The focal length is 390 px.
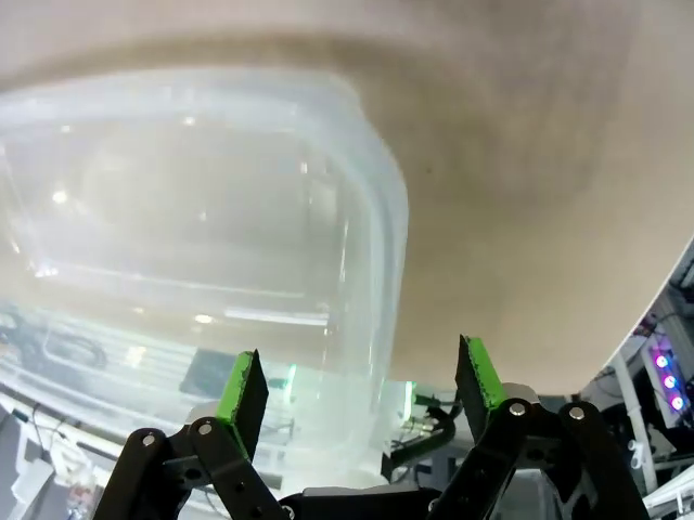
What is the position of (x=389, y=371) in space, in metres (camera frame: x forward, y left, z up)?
(0.288, -0.032, -0.077)

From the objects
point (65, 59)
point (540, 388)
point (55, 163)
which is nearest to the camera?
point (65, 59)

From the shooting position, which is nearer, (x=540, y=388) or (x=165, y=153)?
(x=165, y=153)

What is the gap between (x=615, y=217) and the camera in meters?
0.18

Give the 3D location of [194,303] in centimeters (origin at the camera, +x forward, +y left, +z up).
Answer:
(26.7, 10.9, -2.5)

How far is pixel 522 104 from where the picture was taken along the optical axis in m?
0.15

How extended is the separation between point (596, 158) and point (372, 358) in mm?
197

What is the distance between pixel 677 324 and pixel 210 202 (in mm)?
1430

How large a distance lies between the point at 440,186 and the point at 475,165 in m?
0.02

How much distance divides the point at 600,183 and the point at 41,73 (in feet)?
1.05

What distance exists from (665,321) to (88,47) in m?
1.56

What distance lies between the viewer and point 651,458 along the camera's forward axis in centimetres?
92.9

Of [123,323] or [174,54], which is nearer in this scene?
[174,54]

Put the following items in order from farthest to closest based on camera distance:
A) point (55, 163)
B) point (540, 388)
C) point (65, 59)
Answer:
point (540, 388), point (55, 163), point (65, 59)

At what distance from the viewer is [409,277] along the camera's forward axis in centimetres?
22.7

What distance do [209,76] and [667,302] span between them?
1497 millimetres

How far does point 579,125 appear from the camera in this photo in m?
0.15

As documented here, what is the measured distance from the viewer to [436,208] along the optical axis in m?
0.20

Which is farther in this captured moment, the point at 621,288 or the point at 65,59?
the point at 621,288

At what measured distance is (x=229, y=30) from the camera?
14.9 centimetres

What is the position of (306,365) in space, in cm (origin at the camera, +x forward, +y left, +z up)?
(29.6, 3.1, -7.5)

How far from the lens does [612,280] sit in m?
0.21

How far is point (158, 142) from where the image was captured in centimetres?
18.8
